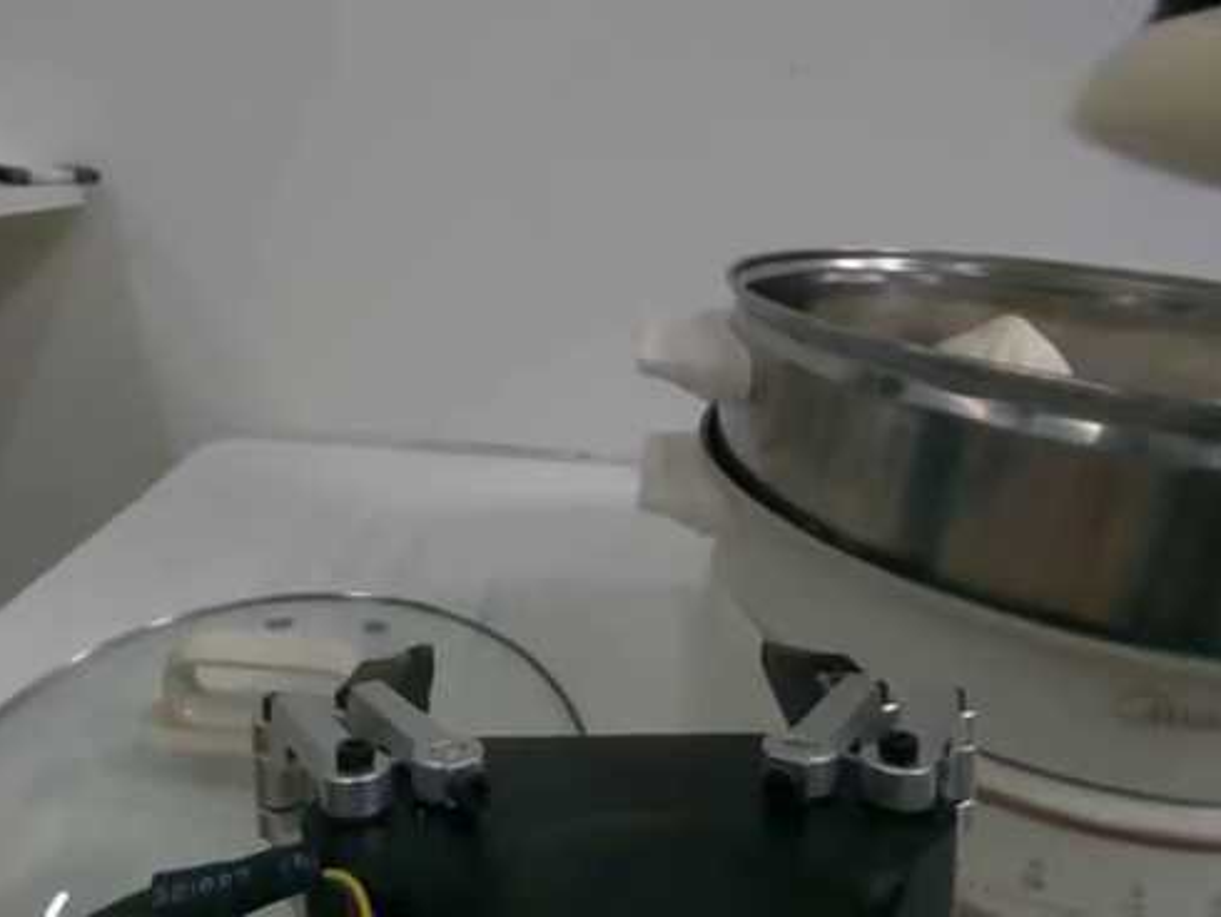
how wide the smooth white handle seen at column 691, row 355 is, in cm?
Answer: 4.4
